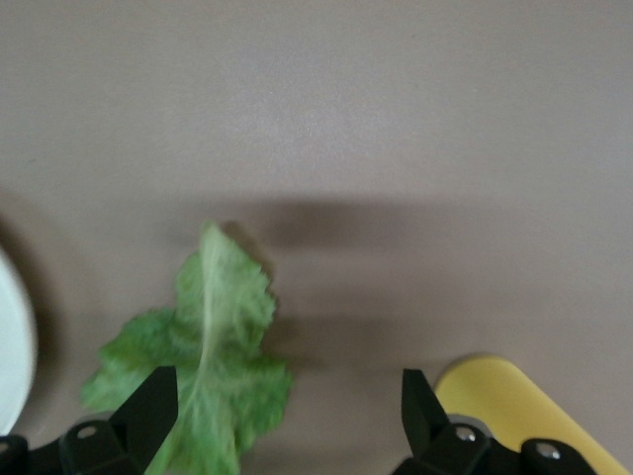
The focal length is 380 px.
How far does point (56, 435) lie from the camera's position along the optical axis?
25.0 centimetres

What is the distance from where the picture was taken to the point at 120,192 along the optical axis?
0.224m

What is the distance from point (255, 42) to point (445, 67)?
108 mm

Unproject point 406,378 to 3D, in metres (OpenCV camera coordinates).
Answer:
(0.032, 0.051, 0.139)

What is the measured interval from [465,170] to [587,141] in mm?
74

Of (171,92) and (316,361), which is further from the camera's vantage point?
(316,361)

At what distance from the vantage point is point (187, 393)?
0.746 ft

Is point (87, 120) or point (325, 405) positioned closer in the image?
point (87, 120)

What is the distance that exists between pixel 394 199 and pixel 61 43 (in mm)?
206

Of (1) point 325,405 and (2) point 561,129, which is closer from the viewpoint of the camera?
(2) point 561,129

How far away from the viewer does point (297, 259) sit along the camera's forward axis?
9.19 inches

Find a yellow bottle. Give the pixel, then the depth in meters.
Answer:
(528,401), 0.200 meters

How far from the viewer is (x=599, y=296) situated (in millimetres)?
241

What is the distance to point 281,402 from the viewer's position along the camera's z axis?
0.243m

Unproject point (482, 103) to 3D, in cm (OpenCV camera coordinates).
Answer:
(9.4, -7.8, 21.9)

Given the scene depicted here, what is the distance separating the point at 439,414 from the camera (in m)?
0.116

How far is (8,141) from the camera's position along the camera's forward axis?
218mm

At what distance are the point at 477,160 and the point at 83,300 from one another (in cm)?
25.3
